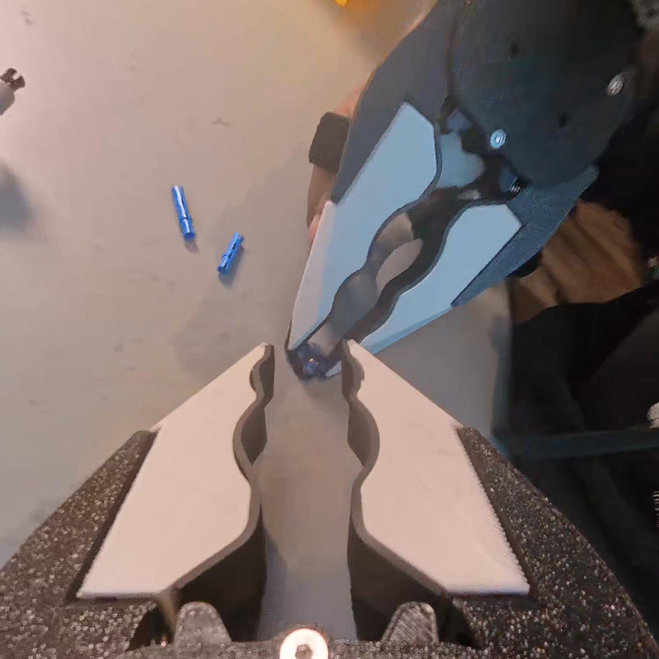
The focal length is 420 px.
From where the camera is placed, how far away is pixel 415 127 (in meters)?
0.16

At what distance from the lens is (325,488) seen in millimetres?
172

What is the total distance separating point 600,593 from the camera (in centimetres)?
5.9

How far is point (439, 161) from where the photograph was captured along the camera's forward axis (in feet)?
0.55

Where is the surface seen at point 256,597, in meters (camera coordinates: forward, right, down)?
(0.133, -0.026, 0.096)

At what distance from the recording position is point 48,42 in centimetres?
18.8

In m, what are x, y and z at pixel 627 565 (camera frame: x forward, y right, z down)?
(0.181, 0.137, 0.111)

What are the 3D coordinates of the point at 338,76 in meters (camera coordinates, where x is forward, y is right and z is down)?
(0.335, 0.005, -0.176)

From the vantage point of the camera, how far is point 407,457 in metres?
0.09

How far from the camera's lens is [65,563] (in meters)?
0.06

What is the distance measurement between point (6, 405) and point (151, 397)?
0.04m

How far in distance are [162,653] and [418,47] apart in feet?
0.58

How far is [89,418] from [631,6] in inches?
8.55

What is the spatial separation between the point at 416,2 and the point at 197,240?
0.47 meters

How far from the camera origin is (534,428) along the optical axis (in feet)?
0.83

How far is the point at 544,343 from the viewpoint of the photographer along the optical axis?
30.2cm
